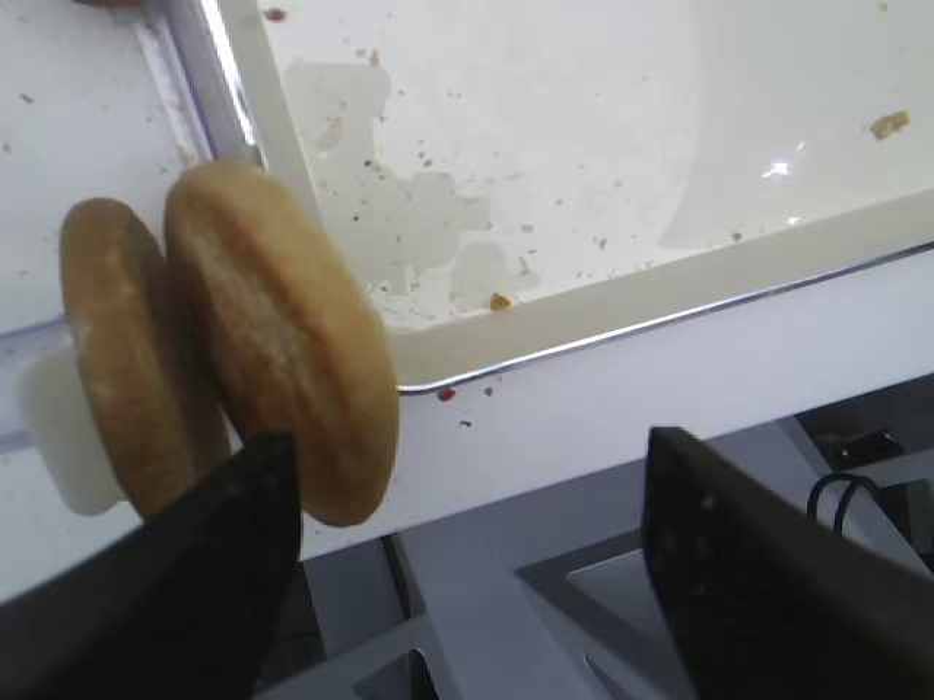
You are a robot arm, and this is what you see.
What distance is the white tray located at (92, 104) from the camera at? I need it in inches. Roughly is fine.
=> 8 in.
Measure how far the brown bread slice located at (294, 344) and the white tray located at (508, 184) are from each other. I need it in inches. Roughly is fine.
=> 4 in.
